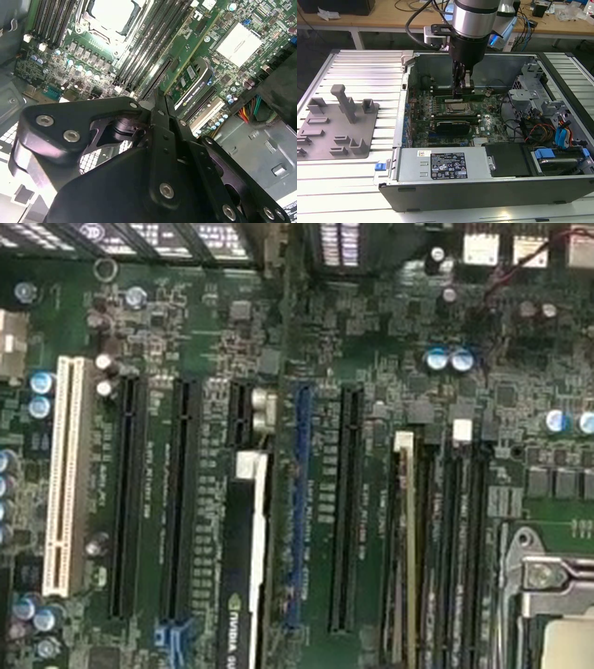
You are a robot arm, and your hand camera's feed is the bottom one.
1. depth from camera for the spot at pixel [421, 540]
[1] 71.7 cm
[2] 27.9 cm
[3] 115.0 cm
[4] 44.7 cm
[2] 27.9 cm
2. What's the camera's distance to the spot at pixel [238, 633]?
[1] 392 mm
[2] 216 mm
[2] 216 mm
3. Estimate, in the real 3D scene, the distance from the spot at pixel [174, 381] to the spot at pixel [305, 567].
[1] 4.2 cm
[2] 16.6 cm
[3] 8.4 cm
[3] 8.4 cm
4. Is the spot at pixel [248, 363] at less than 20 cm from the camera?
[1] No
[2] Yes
[1] No
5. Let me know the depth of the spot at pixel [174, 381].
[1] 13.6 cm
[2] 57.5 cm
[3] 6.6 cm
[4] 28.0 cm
[4] 28.0 cm
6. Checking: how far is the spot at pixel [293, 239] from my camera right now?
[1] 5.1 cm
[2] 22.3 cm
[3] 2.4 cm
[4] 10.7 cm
[2] 22.3 cm
